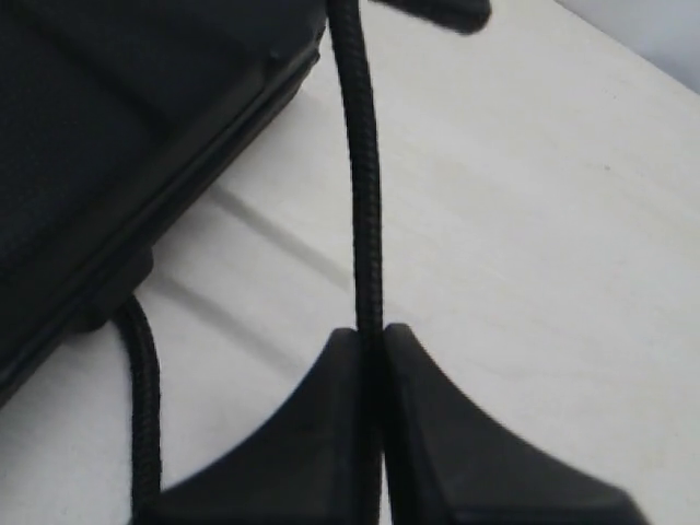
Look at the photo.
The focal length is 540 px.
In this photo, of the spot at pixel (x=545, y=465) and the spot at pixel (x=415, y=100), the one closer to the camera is the spot at pixel (x=545, y=465).
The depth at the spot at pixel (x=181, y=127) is 141 mm.
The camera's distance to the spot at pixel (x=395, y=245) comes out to 220 mm.
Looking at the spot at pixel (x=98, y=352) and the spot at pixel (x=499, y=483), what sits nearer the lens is the spot at pixel (x=499, y=483).
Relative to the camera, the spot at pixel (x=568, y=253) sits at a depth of 259 mm.
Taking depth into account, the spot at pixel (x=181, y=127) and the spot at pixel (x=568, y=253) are 193 mm apart.
